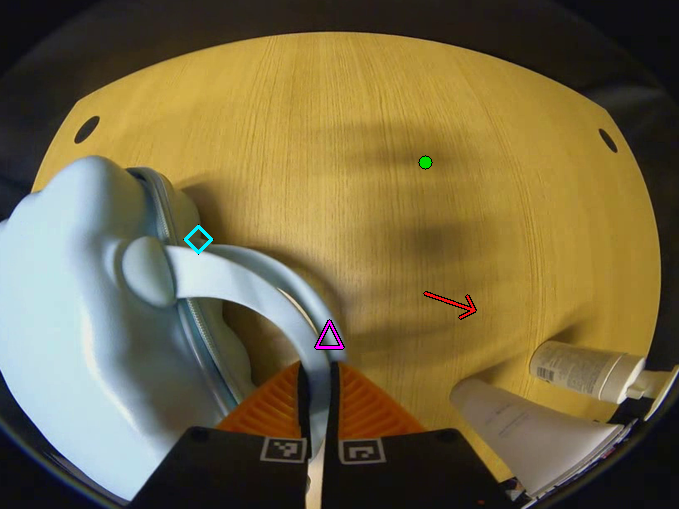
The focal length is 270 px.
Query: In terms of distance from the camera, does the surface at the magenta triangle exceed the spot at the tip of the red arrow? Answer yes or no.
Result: No.
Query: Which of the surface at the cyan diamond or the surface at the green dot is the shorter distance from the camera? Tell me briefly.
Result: The surface at the cyan diamond, it seems.
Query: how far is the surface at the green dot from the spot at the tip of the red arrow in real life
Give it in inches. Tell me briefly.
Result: It's about 5.4 inches.
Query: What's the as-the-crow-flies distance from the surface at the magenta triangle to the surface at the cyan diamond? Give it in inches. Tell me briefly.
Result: The distance is about 4.3 inches.
